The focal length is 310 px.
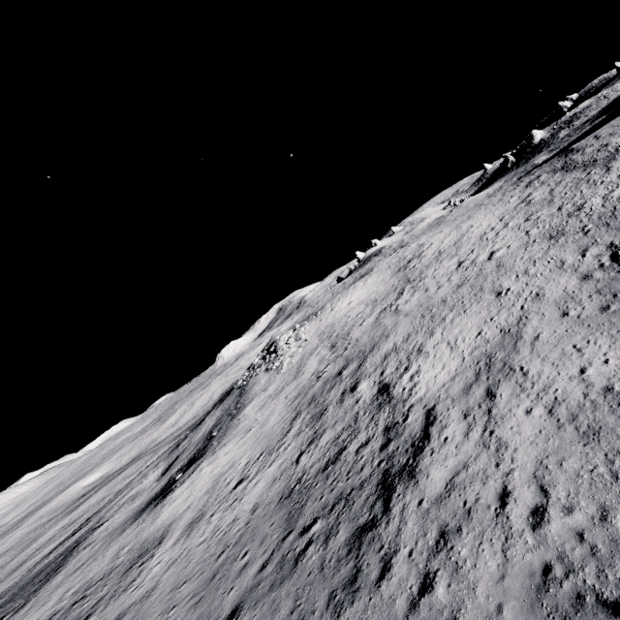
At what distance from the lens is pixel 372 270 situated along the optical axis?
164 feet

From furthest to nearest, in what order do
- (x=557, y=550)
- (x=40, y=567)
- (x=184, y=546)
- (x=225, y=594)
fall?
(x=40, y=567) → (x=184, y=546) → (x=225, y=594) → (x=557, y=550)

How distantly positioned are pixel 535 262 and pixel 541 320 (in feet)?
23.1

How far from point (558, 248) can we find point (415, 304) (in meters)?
10.8

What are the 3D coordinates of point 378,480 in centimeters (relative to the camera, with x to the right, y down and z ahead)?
(286, 712, 1298)

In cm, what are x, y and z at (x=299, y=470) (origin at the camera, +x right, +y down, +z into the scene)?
(-58, 915, 1769)

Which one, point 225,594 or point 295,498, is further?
point 295,498

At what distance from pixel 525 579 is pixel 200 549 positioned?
53.5 feet

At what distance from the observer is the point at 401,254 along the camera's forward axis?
49406 millimetres

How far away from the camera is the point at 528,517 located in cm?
811

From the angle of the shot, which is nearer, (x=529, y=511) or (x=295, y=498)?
(x=529, y=511)

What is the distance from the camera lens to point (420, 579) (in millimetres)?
8406

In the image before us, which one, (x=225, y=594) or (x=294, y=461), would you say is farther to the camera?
(x=294, y=461)

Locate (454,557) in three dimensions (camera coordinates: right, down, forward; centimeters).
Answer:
(391, 669, 838)

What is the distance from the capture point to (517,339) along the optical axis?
15.2 m

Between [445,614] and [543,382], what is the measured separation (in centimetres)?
857

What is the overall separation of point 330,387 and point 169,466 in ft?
97.0

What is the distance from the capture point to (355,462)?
1504cm

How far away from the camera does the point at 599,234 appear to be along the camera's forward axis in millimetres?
18125

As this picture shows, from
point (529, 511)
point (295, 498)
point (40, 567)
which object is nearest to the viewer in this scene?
point (529, 511)

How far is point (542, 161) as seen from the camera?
43.0m

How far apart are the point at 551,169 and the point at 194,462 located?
50.3m

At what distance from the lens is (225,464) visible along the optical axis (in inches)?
999
